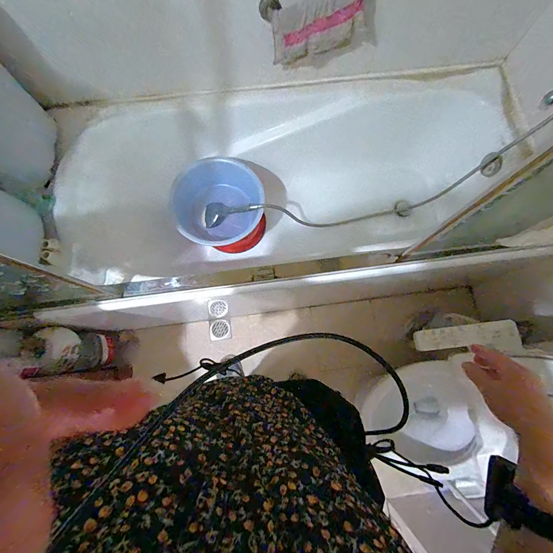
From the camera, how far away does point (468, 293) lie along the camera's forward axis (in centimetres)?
139.3

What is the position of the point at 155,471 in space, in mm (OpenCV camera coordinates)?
(-96, 155, 236)

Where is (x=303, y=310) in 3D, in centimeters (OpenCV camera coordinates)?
(13.6, 16.7, 147.5)

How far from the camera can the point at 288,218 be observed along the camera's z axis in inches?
54.18

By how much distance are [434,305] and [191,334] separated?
121.1 cm

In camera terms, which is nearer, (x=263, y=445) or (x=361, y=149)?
(x=263, y=445)

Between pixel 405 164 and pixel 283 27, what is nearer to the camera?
pixel 283 27

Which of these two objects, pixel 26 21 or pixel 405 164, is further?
pixel 405 164

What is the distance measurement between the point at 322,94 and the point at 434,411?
1.277 metres

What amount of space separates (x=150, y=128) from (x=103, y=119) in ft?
0.531

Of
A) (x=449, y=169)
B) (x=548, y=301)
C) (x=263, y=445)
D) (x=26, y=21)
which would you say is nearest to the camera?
(x=263, y=445)

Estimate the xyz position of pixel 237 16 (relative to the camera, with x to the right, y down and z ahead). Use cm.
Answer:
(-11.9, -78.7, 89.8)

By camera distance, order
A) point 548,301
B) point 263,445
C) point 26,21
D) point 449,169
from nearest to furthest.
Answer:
point 263,445
point 26,21
point 548,301
point 449,169

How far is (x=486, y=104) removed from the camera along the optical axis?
3.713 feet

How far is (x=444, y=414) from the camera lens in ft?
3.589

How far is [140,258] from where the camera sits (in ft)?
3.659

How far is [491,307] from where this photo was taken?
4.248 ft

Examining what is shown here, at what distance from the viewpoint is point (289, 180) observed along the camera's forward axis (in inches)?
53.73

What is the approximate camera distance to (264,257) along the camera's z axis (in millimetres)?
1374

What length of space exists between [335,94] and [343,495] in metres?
1.267

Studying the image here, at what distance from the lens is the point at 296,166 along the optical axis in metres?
1.331

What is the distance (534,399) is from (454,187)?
1152mm

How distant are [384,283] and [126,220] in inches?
46.80
